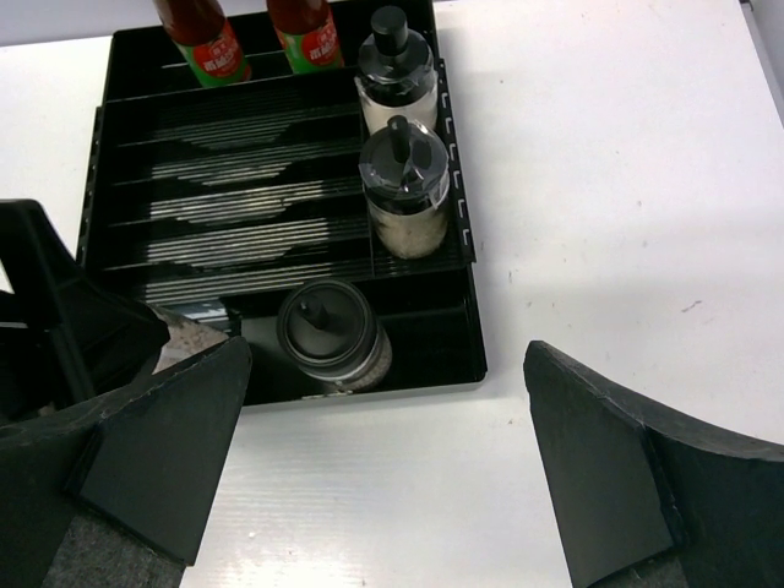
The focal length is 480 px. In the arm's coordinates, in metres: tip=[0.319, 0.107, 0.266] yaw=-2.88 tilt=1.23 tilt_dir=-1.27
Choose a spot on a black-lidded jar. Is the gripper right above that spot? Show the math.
Black-lidded jar: at (331, 331)
Going straight down, the gripper lands at: (434, 423)
Gap right in the image ≈ -0.055 m
Gap up in the image ≈ 0.045 m
Image right, in the arm's axes = (cos(yaw), sin(yaw)) = (cos(-2.88), sin(-2.88)) = (-0.966, -0.259)
Image up, in the arm's axes = (-sin(yaw), cos(yaw)) = (0.259, -0.966)
Move = gap right * image right + gap up * image up = -0.055 * (-0.966, -0.259) + 0.045 * (0.259, -0.966) = (0.065, -0.029) m
Goal = tip + move = (0.319, 0.107) + (0.065, -0.029) = (0.384, 0.078) m
Distance to move = sqrt(0.065^2 + (-0.029)^2) = 0.071 m
Lined up (within 0.02 m)? 0.071 >= 0.02, so no
